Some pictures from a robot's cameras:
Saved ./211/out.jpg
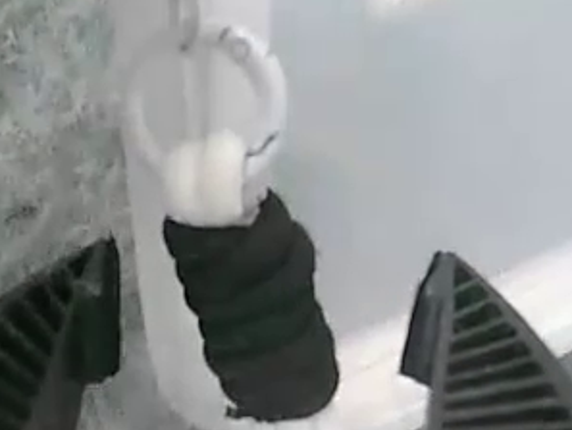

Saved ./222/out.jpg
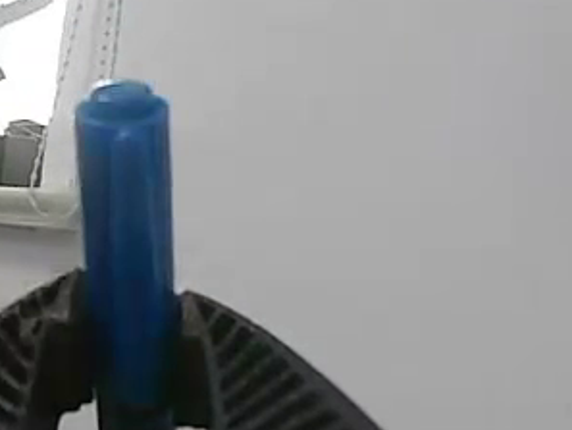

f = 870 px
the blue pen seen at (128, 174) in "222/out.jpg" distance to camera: 4.5 inches
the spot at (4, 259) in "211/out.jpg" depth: 7.9 inches
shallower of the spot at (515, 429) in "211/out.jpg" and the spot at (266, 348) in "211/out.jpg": the spot at (515, 429) in "211/out.jpg"
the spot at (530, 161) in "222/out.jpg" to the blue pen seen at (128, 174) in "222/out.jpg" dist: 16.3 inches
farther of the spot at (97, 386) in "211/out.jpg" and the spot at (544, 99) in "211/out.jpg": the spot at (544, 99) in "211/out.jpg"
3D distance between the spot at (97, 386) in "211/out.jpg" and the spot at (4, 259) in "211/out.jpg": 1.4 inches
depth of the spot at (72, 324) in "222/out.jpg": 4.6 inches
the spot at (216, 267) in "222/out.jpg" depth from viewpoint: 23.8 inches
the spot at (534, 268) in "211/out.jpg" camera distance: 9.6 inches
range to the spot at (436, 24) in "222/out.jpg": 21.0 inches
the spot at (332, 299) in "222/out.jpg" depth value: 21.8 inches
